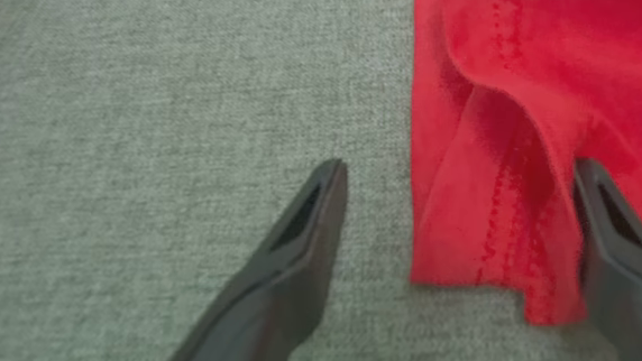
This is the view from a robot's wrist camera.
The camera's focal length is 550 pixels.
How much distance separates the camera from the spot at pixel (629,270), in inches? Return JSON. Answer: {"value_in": 2.7}
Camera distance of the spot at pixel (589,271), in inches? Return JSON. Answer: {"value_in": 3.1}
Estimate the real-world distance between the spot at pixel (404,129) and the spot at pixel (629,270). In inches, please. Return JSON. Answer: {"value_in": 2.3}
